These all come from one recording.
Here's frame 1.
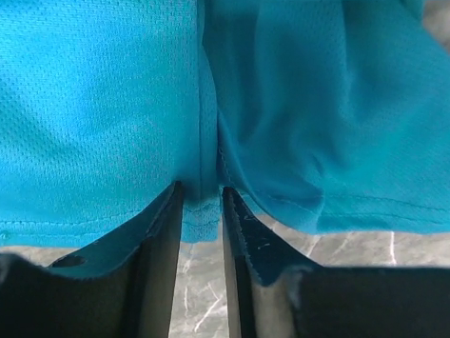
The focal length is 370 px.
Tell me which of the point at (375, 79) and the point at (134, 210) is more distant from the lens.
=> the point at (134, 210)
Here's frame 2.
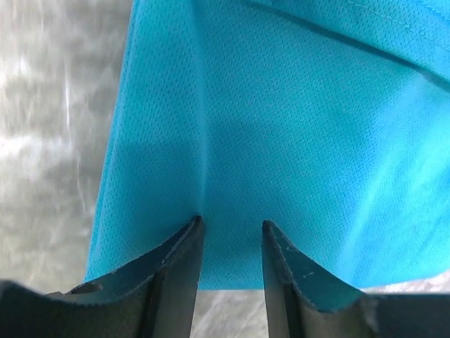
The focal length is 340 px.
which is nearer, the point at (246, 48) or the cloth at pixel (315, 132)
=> the point at (246, 48)
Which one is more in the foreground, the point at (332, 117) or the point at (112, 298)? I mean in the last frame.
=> the point at (112, 298)
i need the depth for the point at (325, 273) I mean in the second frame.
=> 8.6 cm
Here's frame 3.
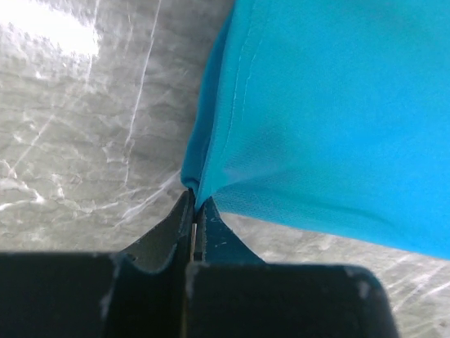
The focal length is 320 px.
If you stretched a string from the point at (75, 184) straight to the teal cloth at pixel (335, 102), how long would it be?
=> 14.2 cm
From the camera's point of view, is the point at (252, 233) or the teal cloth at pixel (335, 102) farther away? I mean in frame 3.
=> the point at (252, 233)
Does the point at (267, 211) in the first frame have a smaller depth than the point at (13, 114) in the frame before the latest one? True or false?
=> false
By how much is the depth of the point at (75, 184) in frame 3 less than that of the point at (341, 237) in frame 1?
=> 3.8 cm
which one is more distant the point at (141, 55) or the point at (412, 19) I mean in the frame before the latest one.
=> the point at (412, 19)
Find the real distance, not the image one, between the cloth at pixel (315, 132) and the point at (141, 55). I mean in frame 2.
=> 7.6 cm
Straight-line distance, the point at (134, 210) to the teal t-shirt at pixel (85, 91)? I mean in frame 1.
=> 5.4 cm
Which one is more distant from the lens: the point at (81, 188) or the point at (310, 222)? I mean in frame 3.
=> the point at (310, 222)
